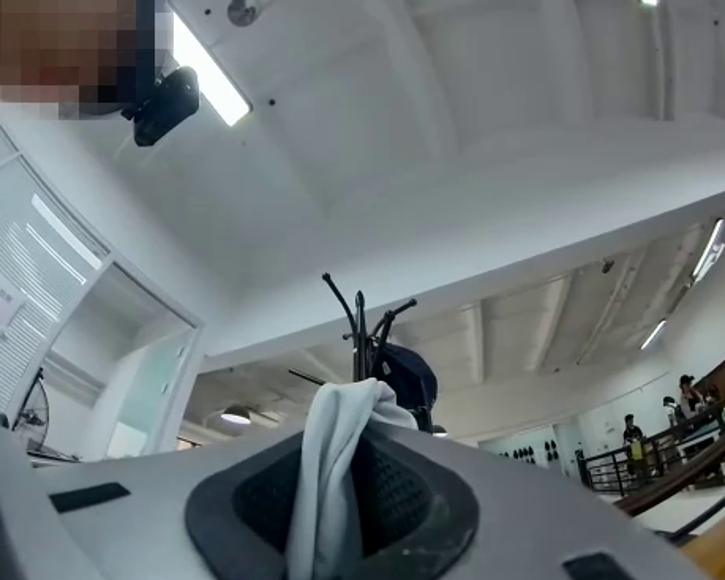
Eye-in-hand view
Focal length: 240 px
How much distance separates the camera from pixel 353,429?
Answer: The camera sees pixel 353,429 at a depth of 0.09 meters.
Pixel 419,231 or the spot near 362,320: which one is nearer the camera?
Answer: Checking pixel 419,231 against the spot near 362,320, the one with less depth is the spot near 362,320.
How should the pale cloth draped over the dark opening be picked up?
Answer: Pinch a fold and lift gently.
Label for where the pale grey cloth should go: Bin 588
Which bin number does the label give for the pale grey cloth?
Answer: The label says the cloth should go in bin 588.
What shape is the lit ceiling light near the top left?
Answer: It is a long, narrow rectangle.
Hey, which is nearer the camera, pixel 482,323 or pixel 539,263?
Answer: Comparing pixel 482,323 with pixel 539,263, the nearer to the camera is pixel 539,263.
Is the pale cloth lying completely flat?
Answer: No, it is bunched and draped.
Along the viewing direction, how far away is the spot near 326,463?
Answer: The distance from the camera to the spot near 326,463 is 0.08 meters.
